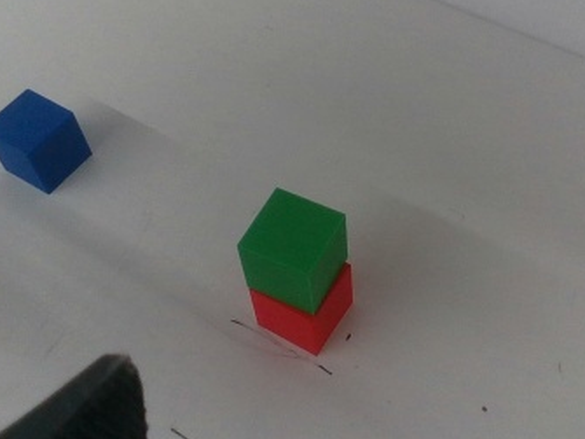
The true width of the blue cube at (34, 133) is 0.07 metres.
